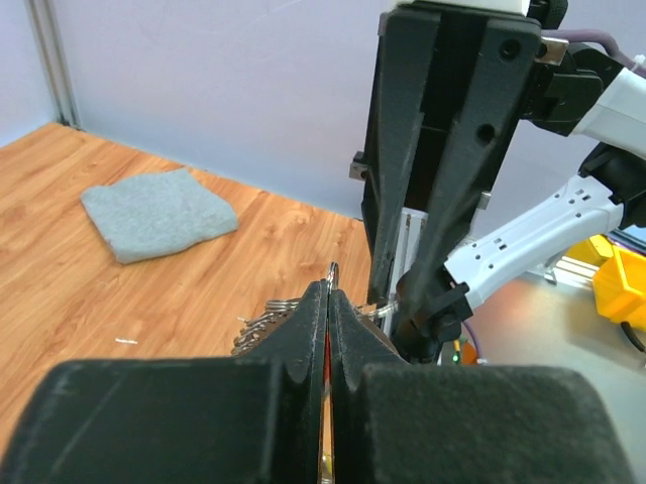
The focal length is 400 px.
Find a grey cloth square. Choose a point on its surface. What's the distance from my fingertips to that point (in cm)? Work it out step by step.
Where the fingertips would meet: at (327, 294), depth ~ 14.9 cm
Grey cloth square: at (148, 216), depth ~ 61.2 cm
Ahead = object depth - fingertip depth = 61.2 - 14.9 = 46.3 cm
Right of the fingertips ~ -28.0 cm
Down from the fingertips ~ -6.4 cm
Straight-line distance = sqrt(ahead**2 + right**2 + down**2) = sqrt(46.3**2 + (-28.0)**2 + (-6.4)**2) = 54.5 cm
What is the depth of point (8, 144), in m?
0.70
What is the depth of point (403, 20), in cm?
15.4
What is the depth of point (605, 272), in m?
0.72
